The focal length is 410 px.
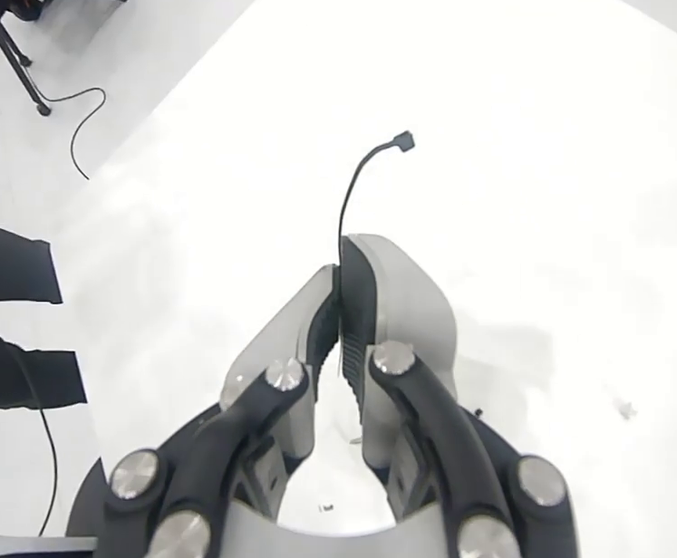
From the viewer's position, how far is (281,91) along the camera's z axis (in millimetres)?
404

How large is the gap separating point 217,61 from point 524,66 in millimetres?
339

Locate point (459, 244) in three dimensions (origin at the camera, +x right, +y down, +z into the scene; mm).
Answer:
(88, -26, 295)

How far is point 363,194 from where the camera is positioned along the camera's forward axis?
338 millimetres

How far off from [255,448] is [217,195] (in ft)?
1.229

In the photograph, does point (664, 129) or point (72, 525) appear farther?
point (72, 525)

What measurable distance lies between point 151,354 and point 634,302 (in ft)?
1.338

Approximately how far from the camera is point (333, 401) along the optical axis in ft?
1.038

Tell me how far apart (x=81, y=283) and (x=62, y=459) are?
3.804ft

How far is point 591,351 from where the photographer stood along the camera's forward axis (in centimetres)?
24.7

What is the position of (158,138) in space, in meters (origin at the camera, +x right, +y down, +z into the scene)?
(-0.218, -0.171, 0.477)

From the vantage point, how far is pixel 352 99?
0.363 m

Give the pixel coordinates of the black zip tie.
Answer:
(353, 174)

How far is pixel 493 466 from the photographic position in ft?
0.249

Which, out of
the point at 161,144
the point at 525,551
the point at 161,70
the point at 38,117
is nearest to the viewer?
the point at 525,551

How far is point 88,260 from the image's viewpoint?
489 millimetres

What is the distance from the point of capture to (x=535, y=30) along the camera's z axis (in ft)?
0.975

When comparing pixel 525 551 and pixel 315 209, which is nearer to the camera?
pixel 525 551
